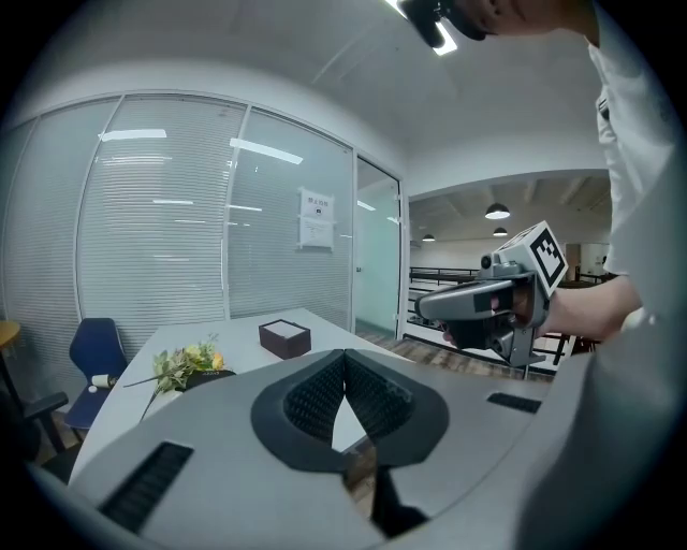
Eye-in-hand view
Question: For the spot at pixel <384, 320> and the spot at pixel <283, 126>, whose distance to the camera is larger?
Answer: The spot at pixel <384, 320>.

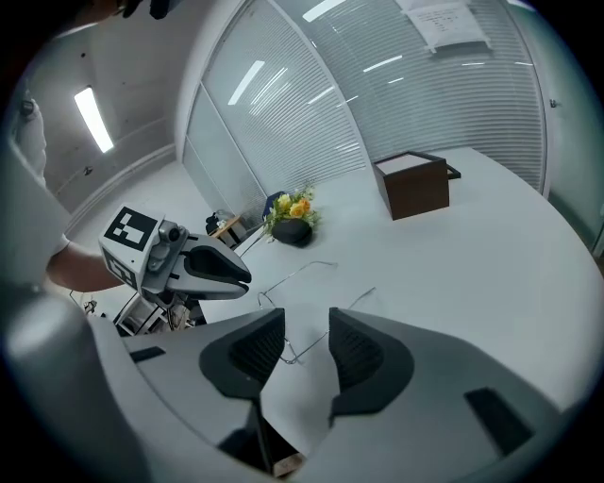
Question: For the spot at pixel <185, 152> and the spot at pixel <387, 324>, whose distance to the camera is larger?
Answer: The spot at pixel <185, 152>.

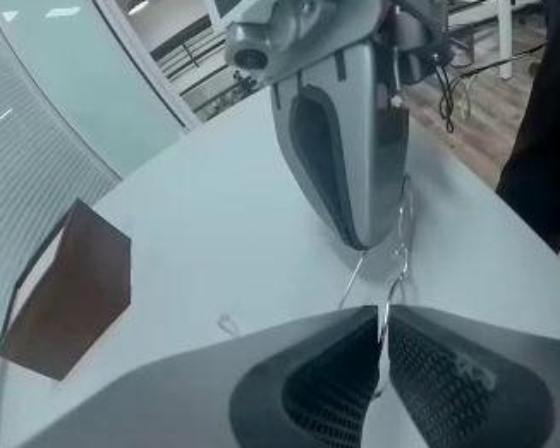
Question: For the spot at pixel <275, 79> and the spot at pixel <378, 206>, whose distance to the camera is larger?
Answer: The spot at pixel <275, 79>.

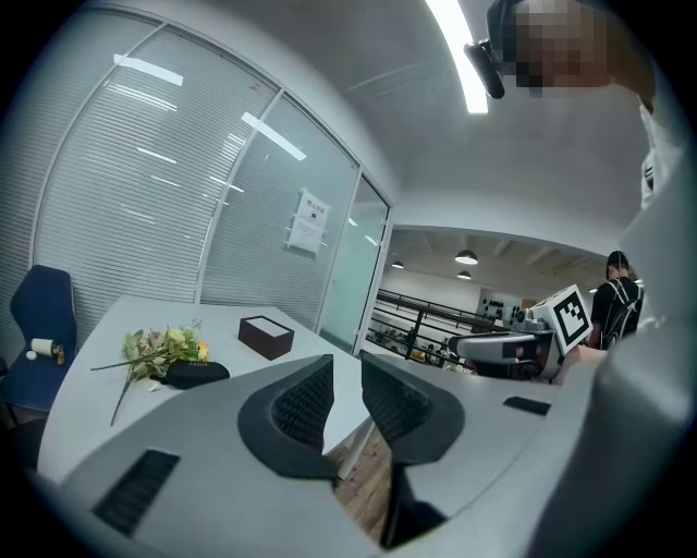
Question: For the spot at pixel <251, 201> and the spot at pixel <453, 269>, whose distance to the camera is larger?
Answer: The spot at pixel <453, 269>.

